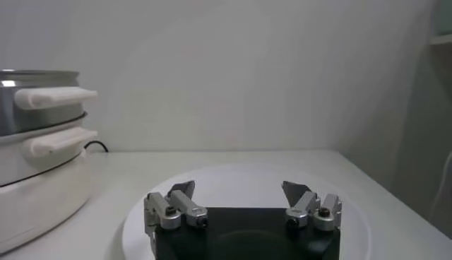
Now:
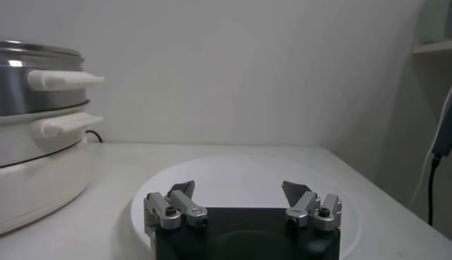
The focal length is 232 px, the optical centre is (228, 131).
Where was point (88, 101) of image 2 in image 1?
[86, 114]
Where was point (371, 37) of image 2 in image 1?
[382, 32]
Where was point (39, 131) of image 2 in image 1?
[29, 150]
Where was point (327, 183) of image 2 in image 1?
[334, 193]
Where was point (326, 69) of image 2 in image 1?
[334, 69]
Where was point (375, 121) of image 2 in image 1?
[389, 122]
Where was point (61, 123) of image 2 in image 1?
[52, 142]
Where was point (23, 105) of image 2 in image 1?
[14, 125]
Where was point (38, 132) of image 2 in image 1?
[28, 152]
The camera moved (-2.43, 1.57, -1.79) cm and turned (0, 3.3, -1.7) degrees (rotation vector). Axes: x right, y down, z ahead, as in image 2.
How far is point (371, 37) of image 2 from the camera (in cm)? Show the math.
In image 1: (382, 32)
Lens distortion: small
Corrected for the turn = (382, 32) rotated by (0, -3.3, 1.7) degrees = (366, 40)
Shift in x = 366 − 371 = -5 px, too small to triangulate
Estimated depth ≈ 60.7 cm
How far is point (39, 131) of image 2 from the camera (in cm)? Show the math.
In image 1: (29, 150)
Lens distortion: small
Corrected for the turn = (29, 150) rotated by (0, -3.3, 1.7) degrees = (4, 145)
Shift in x = 4 − 39 = -35 px
Pixels from centre = 4 − 228 = -224 px
Depth = (focal length × move right − pixels from centre × move ahead) ÷ shift = (232 × (-2.43) − (-224) × (-1.79)) ÷ (-35) = (-563.76 − 400.96) ÷ (-35) = -964.72 ÷ (-35) = 27.6 cm
